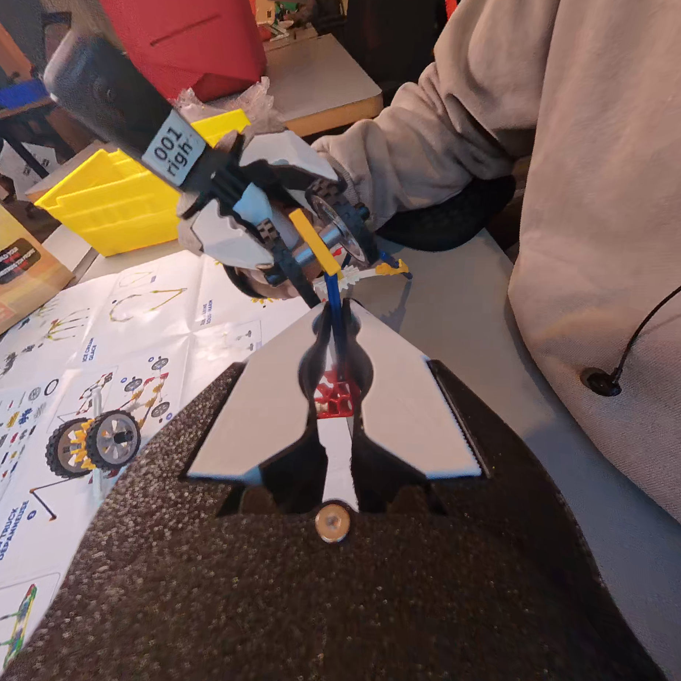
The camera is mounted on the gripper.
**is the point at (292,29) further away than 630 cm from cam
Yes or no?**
no

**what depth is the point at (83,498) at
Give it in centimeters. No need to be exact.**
Depth: 24 cm.

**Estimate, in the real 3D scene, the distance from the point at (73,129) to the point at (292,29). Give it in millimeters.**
About 2078 mm.

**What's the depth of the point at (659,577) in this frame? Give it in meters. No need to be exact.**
0.15 m or so.

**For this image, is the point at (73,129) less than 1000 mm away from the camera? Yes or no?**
no

